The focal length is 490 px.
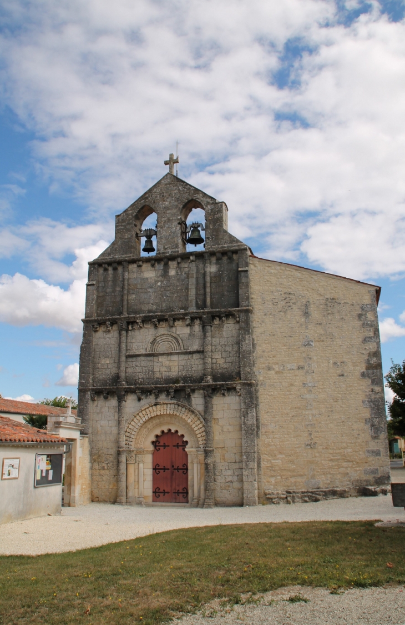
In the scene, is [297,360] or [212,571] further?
[297,360]

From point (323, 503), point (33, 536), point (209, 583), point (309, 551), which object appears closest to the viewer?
point (209, 583)

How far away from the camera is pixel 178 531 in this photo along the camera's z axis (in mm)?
10031

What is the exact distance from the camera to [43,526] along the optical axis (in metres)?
11.0

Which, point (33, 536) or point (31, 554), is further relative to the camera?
point (33, 536)

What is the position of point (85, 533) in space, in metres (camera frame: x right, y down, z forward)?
(-2.43, 4.60, 10.25)

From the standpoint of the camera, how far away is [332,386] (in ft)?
48.9

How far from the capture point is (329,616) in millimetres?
4918

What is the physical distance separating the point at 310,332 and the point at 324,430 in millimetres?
3013

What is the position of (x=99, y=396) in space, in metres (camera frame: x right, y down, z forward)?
(-3.40, 2.78, 16.23)

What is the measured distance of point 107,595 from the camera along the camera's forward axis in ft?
19.0

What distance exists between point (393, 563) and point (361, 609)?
178cm

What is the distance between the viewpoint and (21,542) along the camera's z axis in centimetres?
925

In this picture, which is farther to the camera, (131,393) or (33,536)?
(131,393)

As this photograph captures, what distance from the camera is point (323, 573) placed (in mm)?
6242

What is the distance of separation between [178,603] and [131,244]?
13.5m

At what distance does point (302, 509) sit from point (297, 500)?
1.39 metres

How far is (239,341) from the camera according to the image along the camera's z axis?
15.6 m

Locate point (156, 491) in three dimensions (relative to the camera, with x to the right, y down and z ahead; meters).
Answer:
(-1.43, 5.62, 15.41)

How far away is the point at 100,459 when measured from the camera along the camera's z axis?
1575 cm

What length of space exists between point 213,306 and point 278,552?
958cm

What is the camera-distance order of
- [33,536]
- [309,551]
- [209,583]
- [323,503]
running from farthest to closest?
[323,503] > [33,536] > [309,551] > [209,583]

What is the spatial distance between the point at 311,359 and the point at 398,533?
7.06 metres
